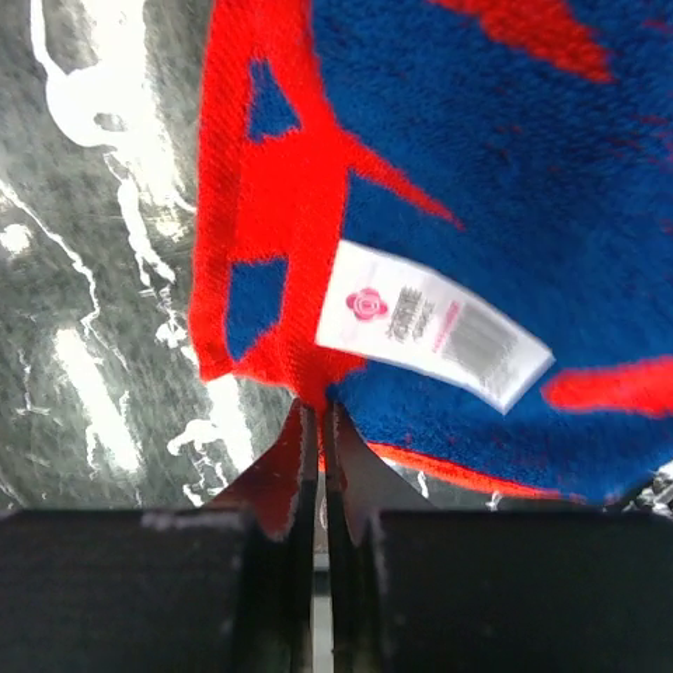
Actual length of the white tag, please. A rough figure will do.
Answer: Approx. 6cm.
camera to the white tag distance pls
A rough figure will do.
Answer: Approx. 13cm.
Where along the depth axis is the cloth near (564,154), counting from the camera? A rough figure will do.
Answer: Approx. 11cm.
